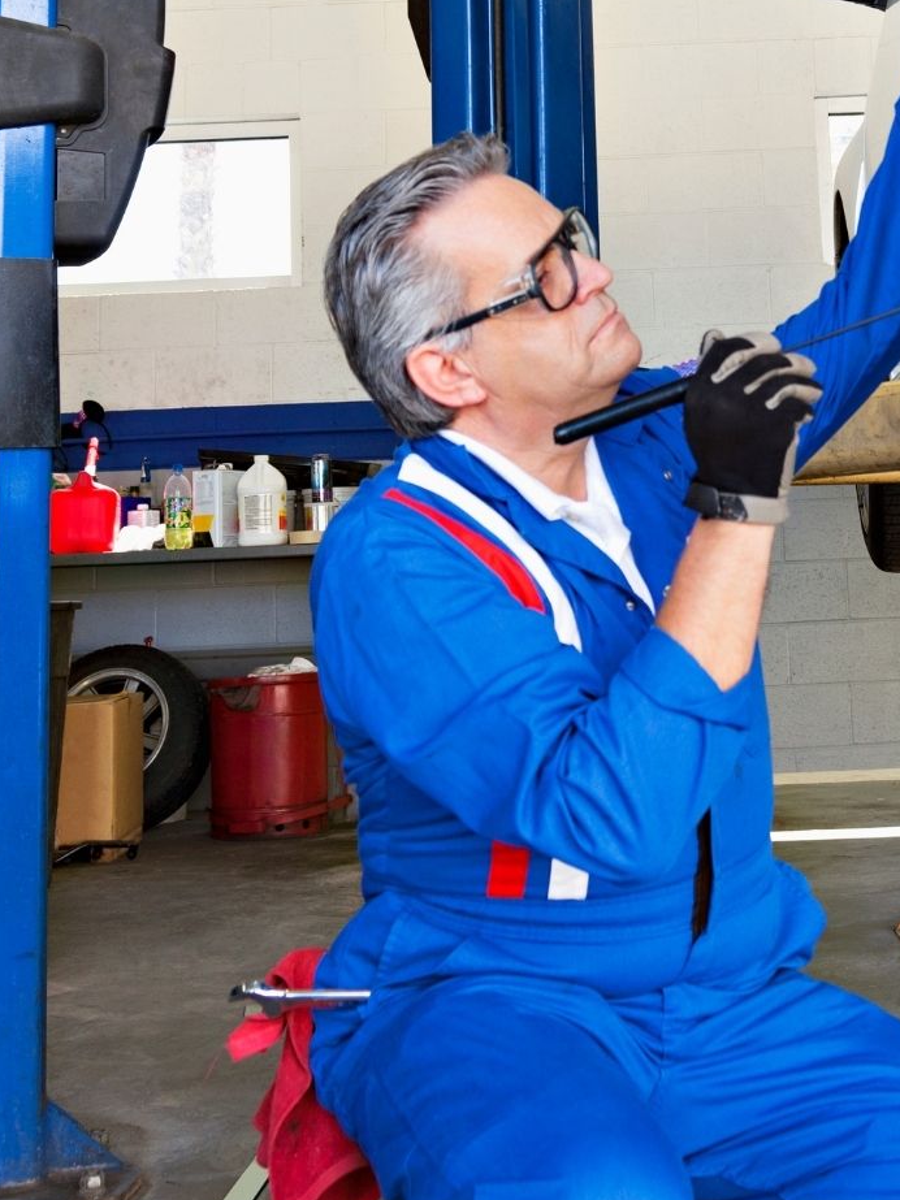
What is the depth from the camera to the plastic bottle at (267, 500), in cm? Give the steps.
Opposite edges: (262, 455), (264, 546)
Physical span across the view ≈ 29.4 cm
Apparent span = √((264 - 262)² + (546 - 455)²) = 91 px
Focal length ≈ 1540 px
Depth = focal length × physical span / apparent span = 1540 × 29.4 / 91 = 497.5 cm
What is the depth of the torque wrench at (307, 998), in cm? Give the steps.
Opposite edges: (228, 997), (370, 997)
Physical span across the view ≈ 10.8 cm
Apparent span = 370 - 228 = 142 px
Depth = focal length × physical span / apparent span = 1540 × 10.8 / 142 = 117.1 cm
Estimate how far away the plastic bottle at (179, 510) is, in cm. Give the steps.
Opposite edges: (177, 469), (178, 550)
Physical span across the view ≈ 26.1 cm
Apparent span = √((178 - 177)² + (550 - 469)²) = 81 px
Depth = focal length × physical span / apparent span = 1540 × 26.1 / 81 = 496.2 cm
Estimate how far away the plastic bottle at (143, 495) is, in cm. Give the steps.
Opposite edges: (146, 457), (146, 525)
Physical span across the view ≈ 23.8 cm
Apparent span = 525 - 457 = 68 px
Depth = focal length × physical span / apparent span = 1540 × 23.8 / 68 = 539.0 cm
